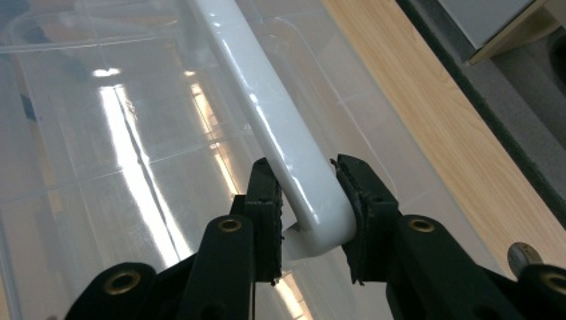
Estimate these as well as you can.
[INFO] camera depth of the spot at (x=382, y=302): 11.7 inches
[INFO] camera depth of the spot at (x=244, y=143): 12.9 inches
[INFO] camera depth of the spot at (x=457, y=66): 51.3 inches
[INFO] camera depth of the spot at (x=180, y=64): 13.6 inches
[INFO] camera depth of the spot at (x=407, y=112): 15.6 inches
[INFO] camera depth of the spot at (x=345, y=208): 3.4 inches
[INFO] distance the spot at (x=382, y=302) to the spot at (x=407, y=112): 9.6 inches
